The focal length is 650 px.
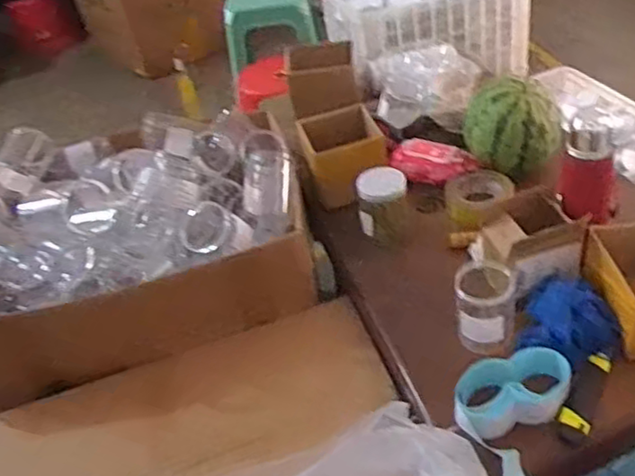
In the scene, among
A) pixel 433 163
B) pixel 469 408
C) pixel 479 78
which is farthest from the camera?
pixel 479 78

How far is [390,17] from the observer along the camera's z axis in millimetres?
1721

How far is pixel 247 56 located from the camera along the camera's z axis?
87.29 inches

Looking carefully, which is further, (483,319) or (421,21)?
(421,21)

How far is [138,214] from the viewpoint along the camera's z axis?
1.146 meters

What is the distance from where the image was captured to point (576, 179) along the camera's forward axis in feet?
3.225

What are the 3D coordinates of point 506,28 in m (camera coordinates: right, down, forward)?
(0.548, -0.607, 1.791)

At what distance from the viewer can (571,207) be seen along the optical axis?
1000mm

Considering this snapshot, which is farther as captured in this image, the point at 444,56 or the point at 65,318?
the point at 444,56

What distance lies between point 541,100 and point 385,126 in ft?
1.181

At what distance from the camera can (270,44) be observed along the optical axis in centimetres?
222.2

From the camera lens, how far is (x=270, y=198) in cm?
118.6

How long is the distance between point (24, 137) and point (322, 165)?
581mm

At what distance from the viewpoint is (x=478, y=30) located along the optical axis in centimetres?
176.2

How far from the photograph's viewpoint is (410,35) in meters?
1.696

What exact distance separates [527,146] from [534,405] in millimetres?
521

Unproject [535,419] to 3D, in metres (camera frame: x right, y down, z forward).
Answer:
(0.292, 0.241, 0.841)

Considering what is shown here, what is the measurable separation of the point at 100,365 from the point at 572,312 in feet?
2.586

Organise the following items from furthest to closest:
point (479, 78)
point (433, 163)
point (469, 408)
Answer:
point (479, 78), point (433, 163), point (469, 408)

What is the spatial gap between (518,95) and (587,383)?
551mm

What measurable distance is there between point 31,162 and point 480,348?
0.934 metres

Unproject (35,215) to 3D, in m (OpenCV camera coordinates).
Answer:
(-0.433, -0.038, 1.108)

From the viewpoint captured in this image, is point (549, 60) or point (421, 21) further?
point (549, 60)
